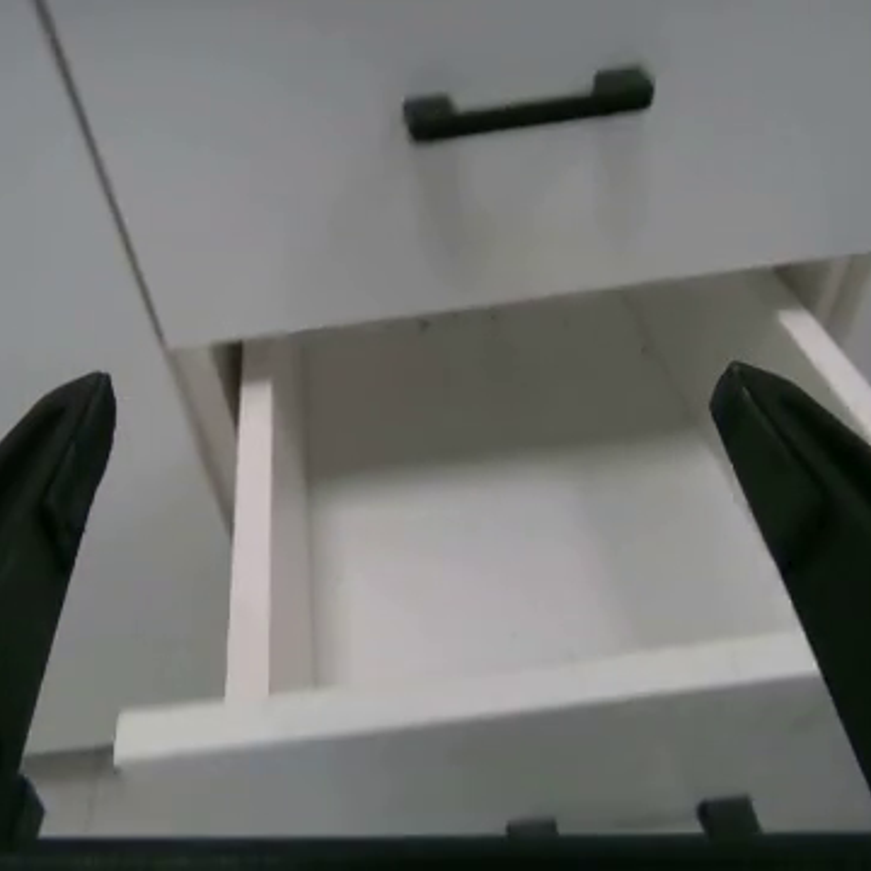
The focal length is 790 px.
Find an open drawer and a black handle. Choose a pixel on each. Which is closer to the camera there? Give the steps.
Open drawer: pixel (487, 533), depth ≈ 53.3 cm
Black handle: pixel (526, 107), depth ≈ 33.0 cm
Depths: 33.0 < 53.3
Answer: black handle
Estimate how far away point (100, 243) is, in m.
0.38
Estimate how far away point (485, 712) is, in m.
0.27
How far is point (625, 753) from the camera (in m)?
0.30
